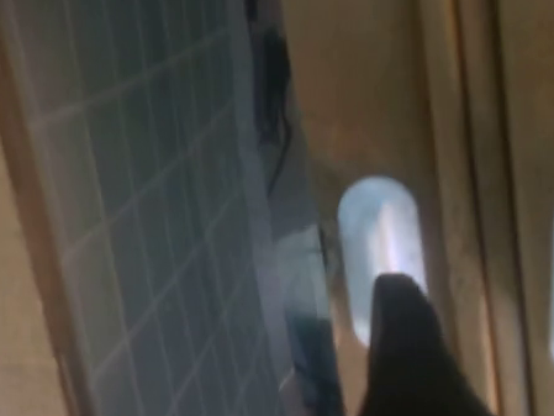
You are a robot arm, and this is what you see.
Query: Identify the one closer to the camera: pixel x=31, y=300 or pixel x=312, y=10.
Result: Pixel x=312, y=10
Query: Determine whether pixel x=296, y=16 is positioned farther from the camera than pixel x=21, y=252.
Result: Nope
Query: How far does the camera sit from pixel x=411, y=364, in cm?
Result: Around 8.6 centimetres
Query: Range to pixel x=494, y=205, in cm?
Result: Around 14.5 centimetres
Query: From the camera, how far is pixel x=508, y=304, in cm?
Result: Around 15.0 centimetres
